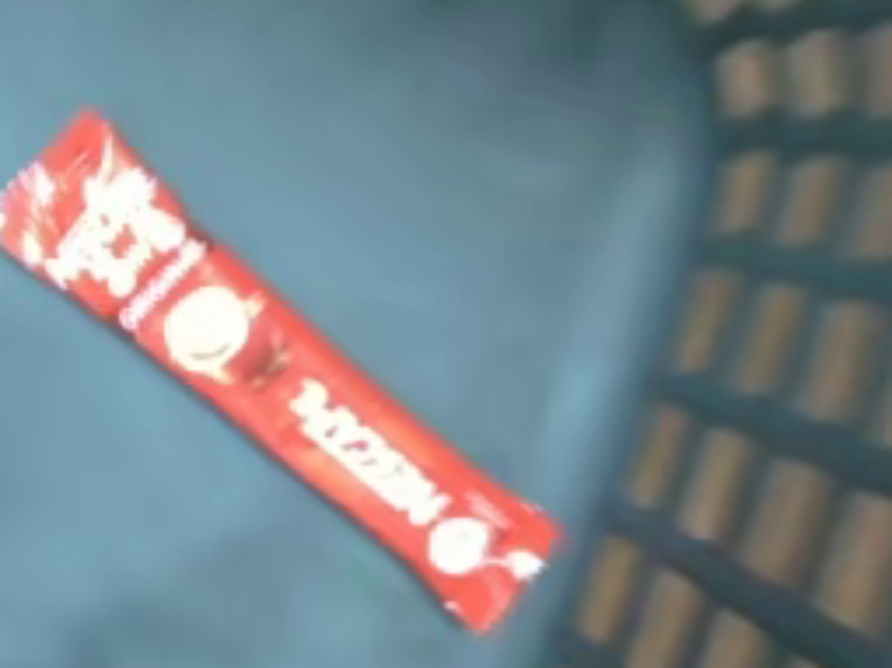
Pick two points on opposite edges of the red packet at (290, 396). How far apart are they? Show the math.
Actual size ≈ 15.6 cm
Endpoints: (32, 165), (514, 596)
Size in pixels = √((514 − 32)² + (596 − 165)²) = 647 px
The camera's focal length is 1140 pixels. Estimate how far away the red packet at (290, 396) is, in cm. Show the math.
Depth = focal length × actual size ÷ size in pixels = 1140 × 15.6 ÷ 647 = 27.5 cm
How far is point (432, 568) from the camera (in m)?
0.283
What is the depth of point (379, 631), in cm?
28.1
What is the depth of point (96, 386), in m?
0.256
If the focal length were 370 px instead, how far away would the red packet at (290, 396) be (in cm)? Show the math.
Depth = focal length × actual size ÷ size in pixels = 370 × 15.6 ÷ 647 = 8.9 cm
